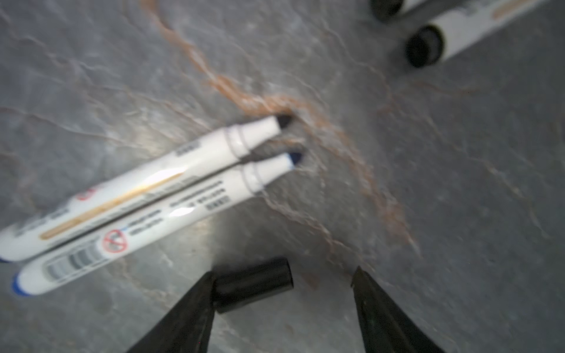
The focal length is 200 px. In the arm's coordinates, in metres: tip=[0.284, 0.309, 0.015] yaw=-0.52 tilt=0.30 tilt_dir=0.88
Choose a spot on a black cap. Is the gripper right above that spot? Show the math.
Black cap: at (252, 284)
Spot straight below the gripper: (283, 283)
Gap right in the picture: about -0.015 m
Gap up in the picture: about 0.003 m
Picture right, in the arm's axes = (cos(yaw), sin(yaw)) = (cos(-0.52), sin(-0.52)) = (0.868, -0.497)
Picture up, in the arm's axes = (-sin(yaw), cos(yaw)) = (0.497, 0.868)
Move = gap right * picture right + gap up * picture up = -0.015 * (0.868, -0.497) + 0.003 * (0.497, 0.868) = (-0.012, 0.010) m
Target = tip + move = (0.284, 0.309) + (-0.012, 0.010) = (0.272, 0.319) m
Distance to move = sqrt((-0.012)^2 + 0.010^2) = 0.016 m
Lined up (within 0.02 m)? 0.016 < 0.02, so yes
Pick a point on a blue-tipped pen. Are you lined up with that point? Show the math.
Blue-tipped pen: at (183, 207)
Spot straight below the gripper: (283, 283)
Gap right in the picture: about -0.039 m
Gap up in the picture: about 0.040 m
Picture right, in the arm's axes = (cos(yaw), sin(yaw)) = (cos(-0.52), sin(-0.52)) = (0.868, -0.497)
Picture up, in the arm's axes = (-sin(yaw), cos(yaw)) = (0.497, 0.868)
Move = gap right * picture right + gap up * picture up = -0.039 * (0.868, -0.497) + 0.040 * (0.497, 0.868) = (-0.014, 0.054) m
Target = tip + move = (0.284, 0.309) + (-0.014, 0.054) = (0.270, 0.363) m
Distance to move = sqrt((-0.014)^2 + 0.054^2) = 0.056 m
Lined up (within 0.02 m)? 0.056 >= 0.02, so no
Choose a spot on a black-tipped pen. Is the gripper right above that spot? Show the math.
Black-tipped pen: at (183, 159)
Spot straight below the gripper: (283, 283)
Gap right in the picture: about -0.037 m
Gap up in the picture: about 0.057 m
Picture right, in the arm's axes = (cos(yaw), sin(yaw)) = (cos(-0.52), sin(-0.52)) = (0.868, -0.497)
Picture up, in the arm's axes = (-sin(yaw), cos(yaw)) = (0.497, 0.868)
Move = gap right * picture right + gap up * picture up = -0.037 * (0.868, -0.497) + 0.057 * (0.497, 0.868) = (-0.004, 0.068) m
Target = tip + move = (0.284, 0.309) + (-0.004, 0.068) = (0.280, 0.377) m
Distance to move = sqrt((-0.004)^2 + 0.068^2) = 0.068 m
Lined up (within 0.02 m)? 0.068 >= 0.02, so no
